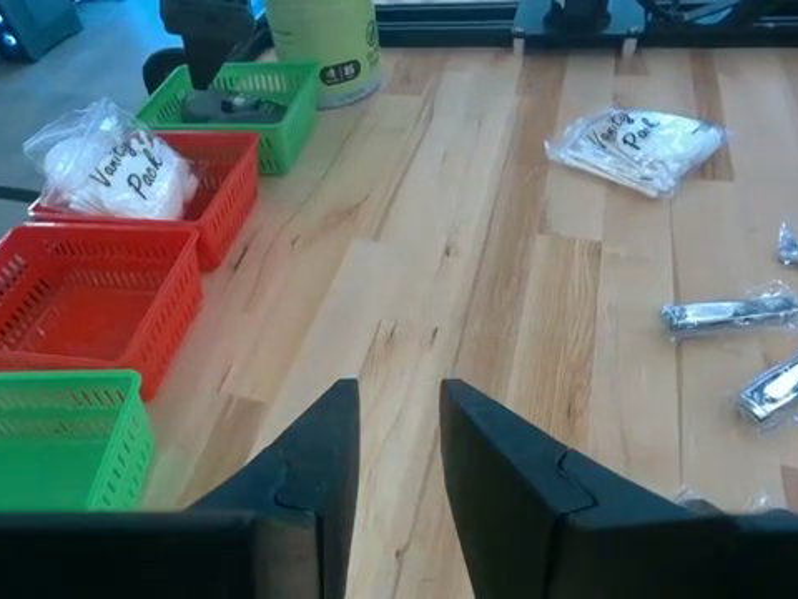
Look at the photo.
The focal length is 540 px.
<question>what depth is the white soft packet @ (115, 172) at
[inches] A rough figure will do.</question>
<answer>16 in</answer>
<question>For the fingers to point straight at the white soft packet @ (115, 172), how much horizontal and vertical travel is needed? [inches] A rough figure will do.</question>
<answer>left 8 in and up 0 in</answer>
